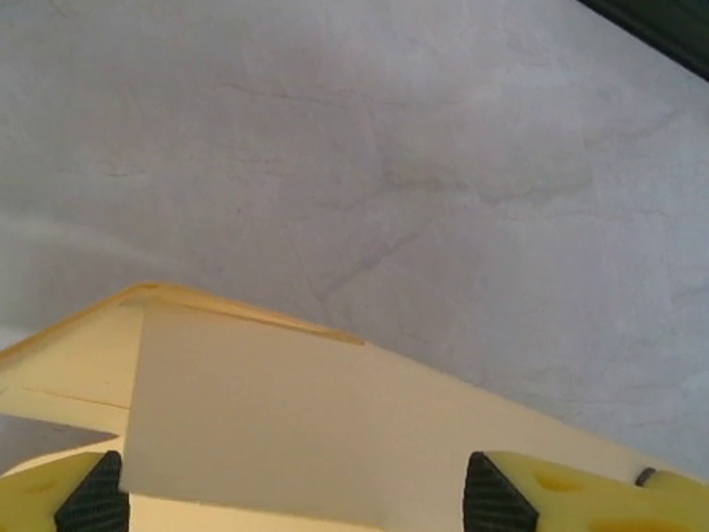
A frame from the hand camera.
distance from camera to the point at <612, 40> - 399 mm
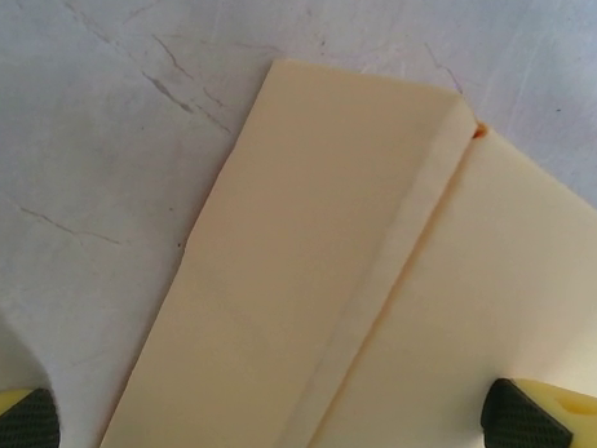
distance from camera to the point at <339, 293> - 66 mm
